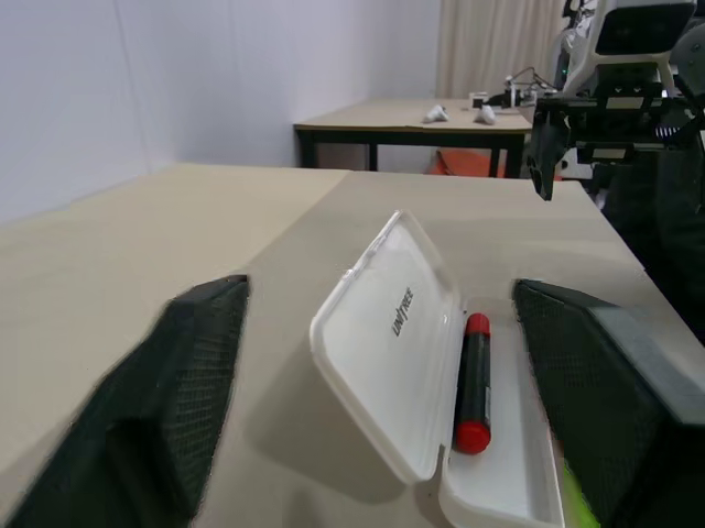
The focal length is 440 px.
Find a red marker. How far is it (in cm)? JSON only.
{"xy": [474, 435], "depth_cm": 22.5}
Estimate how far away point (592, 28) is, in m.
0.269
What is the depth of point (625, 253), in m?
0.471
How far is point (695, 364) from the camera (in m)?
0.296
